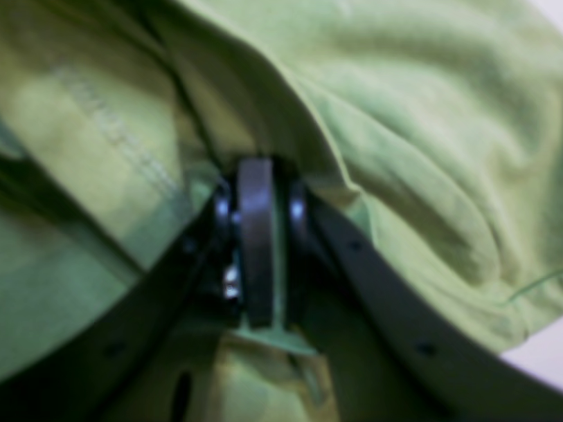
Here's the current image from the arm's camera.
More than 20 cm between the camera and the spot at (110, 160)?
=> no
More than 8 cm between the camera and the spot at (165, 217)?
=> yes
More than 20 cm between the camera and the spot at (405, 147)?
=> no
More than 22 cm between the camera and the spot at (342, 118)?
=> no
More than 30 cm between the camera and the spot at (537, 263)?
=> no
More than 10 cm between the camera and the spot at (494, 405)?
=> no
